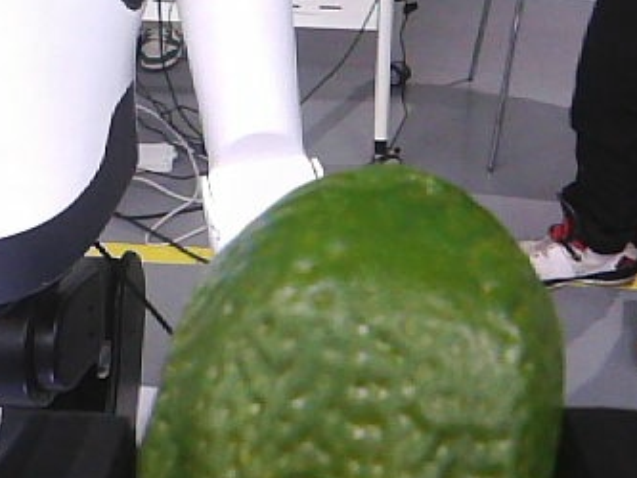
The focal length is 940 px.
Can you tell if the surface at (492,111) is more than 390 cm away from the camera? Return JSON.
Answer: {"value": false}
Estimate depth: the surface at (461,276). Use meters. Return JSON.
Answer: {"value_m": 0.103}
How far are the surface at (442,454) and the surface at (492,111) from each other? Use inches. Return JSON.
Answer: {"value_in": 97.2}
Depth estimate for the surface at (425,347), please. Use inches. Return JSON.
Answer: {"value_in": 3.9}
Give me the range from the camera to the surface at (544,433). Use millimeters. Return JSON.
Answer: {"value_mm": 104}
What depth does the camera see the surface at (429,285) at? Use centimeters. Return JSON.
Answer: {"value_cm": 10.1}
